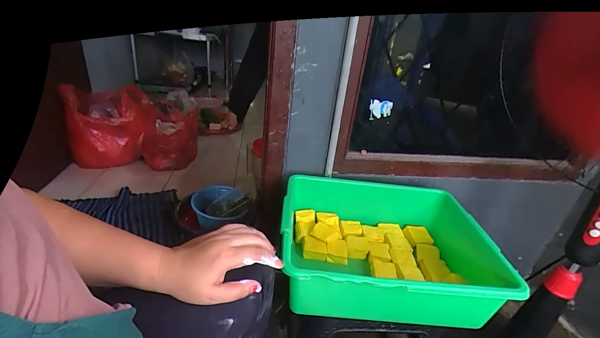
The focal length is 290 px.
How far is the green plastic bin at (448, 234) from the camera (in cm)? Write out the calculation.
Edge pixels: (281, 259), (526, 283)
Real span ≈ 49.1 cm
Apparent span = √((526 - 281)² + (283 - 259)²) = 246 px
Depth = focal length × real span / apparent span = 290 × 49.1 / 246 = 57.9 cm
